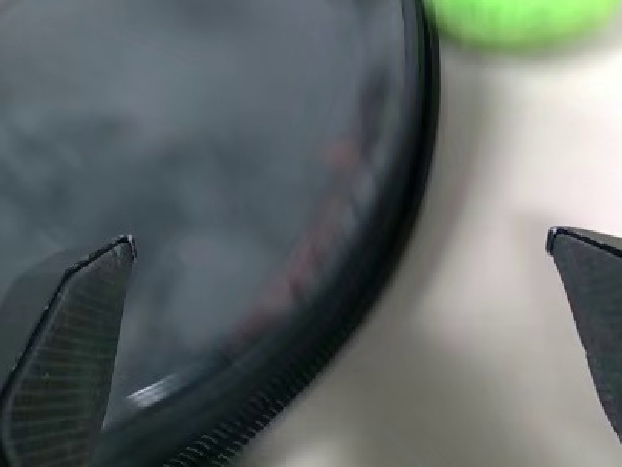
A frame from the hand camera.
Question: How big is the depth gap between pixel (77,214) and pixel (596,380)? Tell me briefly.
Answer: By about 5.7 cm.

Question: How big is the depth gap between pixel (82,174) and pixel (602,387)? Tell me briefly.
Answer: By about 6.6 cm.

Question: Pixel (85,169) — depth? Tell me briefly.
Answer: The depth is 15.8 cm.

